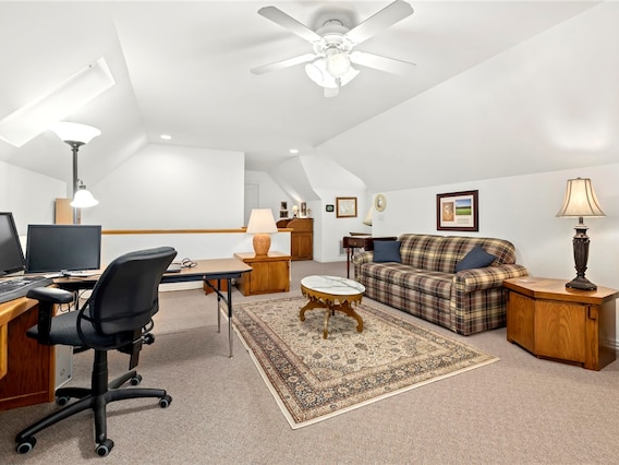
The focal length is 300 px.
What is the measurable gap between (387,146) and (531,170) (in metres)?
1.81

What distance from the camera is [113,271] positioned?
1485mm

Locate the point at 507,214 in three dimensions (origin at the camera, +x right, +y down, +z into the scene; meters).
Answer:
(2.37, -0.22, 3.63)

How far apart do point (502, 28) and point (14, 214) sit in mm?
4001

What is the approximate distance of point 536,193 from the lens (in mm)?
3318

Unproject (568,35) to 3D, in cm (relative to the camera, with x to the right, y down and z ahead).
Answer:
(176, -134, 205)

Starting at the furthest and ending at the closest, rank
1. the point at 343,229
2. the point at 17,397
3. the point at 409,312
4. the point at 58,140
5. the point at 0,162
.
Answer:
the point at 343,229 → the point at 409,312 → the point at 58,140 → the point at 0,162 → the point at 17,397

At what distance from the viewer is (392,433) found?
5.29 feet

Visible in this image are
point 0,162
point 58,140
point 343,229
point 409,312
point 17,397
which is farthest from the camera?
point 343,229

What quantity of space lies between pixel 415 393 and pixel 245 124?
12.7 ft

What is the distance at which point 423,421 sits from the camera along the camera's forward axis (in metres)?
1.71

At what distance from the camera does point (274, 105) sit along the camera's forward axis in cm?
356

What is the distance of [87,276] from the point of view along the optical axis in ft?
7.26

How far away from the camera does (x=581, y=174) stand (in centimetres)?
291

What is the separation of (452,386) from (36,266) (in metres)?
3.02

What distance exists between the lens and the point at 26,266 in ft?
7.02

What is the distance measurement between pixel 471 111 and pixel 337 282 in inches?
89.6

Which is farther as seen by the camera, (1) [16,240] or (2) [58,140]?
(2) [58,140]

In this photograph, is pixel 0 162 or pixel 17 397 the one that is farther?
pixel 0 162

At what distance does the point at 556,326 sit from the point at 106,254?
545cm

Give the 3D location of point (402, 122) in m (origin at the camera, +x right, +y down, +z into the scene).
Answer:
(1.17, -1.37, 3.80)

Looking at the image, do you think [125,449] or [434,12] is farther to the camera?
[434,12]

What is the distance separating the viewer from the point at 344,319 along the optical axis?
340 cm
